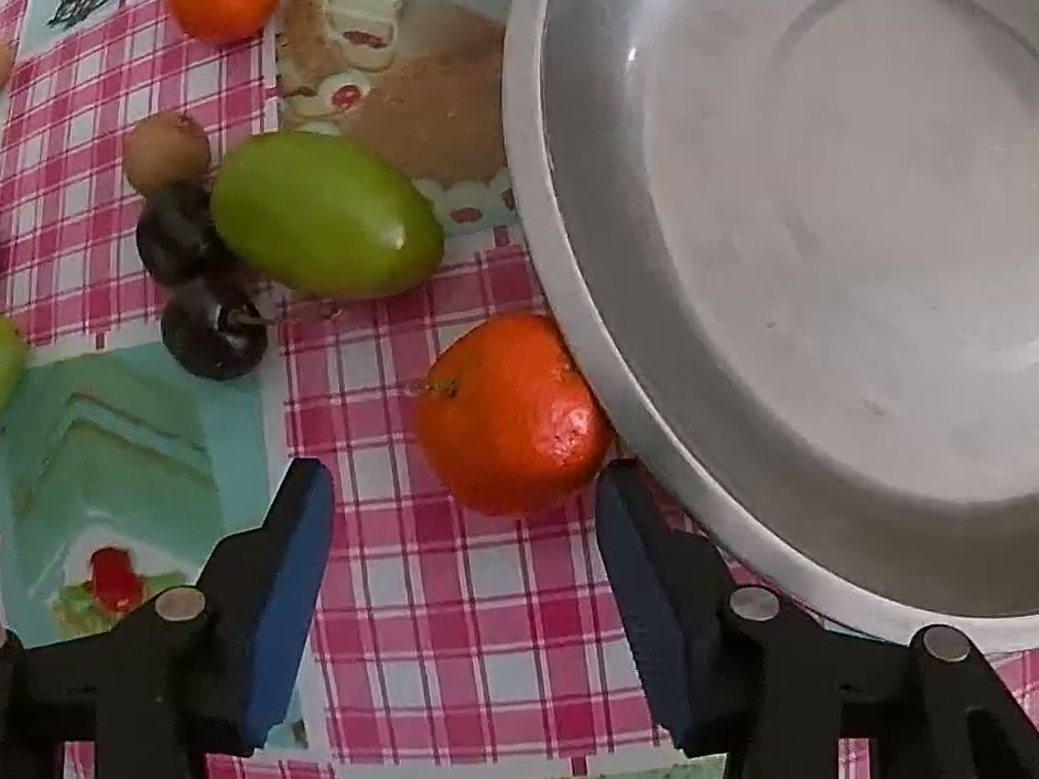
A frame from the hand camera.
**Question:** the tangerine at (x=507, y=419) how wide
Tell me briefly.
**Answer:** That'd be about 0.034m.

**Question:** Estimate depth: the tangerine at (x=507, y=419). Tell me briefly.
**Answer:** I'd say 0.121m.

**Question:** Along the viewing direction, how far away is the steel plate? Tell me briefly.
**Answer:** It's roughly 0.148m from the lens.

